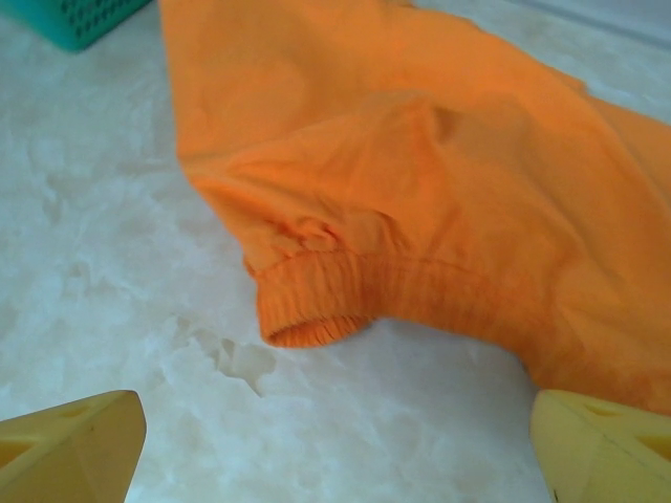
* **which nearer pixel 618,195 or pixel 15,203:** Pixel 618,195.
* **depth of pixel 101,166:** 34 centimeters.
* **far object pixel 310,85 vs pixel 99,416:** Pixel 310,85.
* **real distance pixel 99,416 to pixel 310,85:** 28 centimeters.
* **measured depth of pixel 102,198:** 33 centimeters.
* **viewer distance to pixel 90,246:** 31 centimeters.
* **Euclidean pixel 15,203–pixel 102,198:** 7 centimeters.
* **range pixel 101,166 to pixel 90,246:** 8 centimeters.
